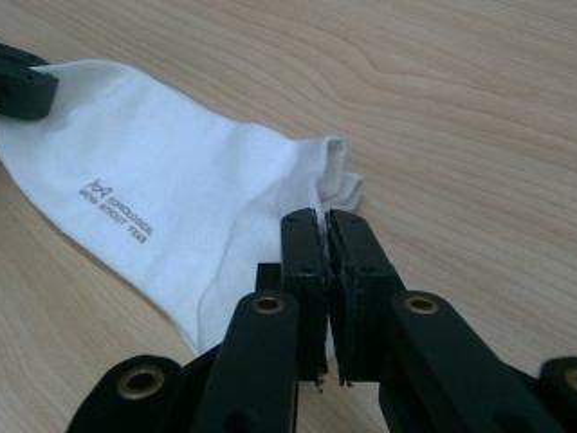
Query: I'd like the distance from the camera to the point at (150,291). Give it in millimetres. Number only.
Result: 142
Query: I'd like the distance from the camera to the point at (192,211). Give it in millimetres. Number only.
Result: 162
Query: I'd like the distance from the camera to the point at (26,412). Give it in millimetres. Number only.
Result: 132
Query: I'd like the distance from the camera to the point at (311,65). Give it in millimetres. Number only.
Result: 200
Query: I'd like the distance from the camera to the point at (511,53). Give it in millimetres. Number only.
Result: 186
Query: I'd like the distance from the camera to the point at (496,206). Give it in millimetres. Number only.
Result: 147
